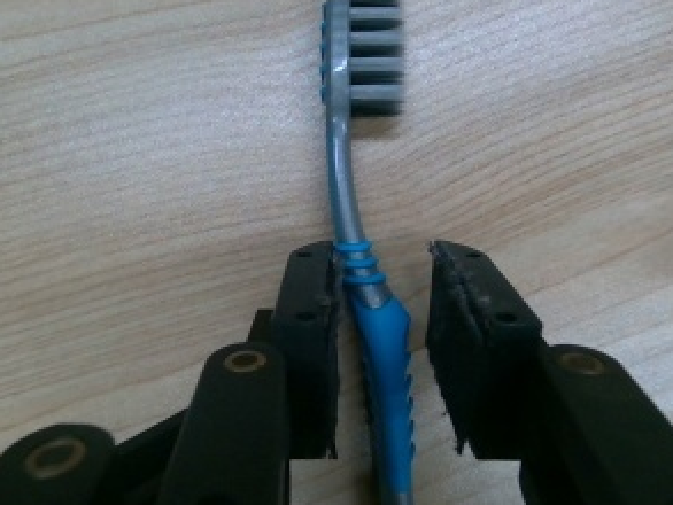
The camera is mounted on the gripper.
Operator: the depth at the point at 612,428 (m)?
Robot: The point at 612,428 is at a depth of 0.057 m.
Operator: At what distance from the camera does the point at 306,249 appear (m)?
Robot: Along the camera's viewing axis, the point at 306,249 is 0.090 m out.
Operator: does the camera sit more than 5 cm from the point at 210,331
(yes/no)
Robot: yes
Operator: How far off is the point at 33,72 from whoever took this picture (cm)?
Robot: From the lens, the point at 33,72 is about 11.4 cm away.
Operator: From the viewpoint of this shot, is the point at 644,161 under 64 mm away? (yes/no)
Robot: no
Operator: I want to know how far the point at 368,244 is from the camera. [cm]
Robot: In this image, the depth of the point at 368,244 is roughly 8.9 cm.
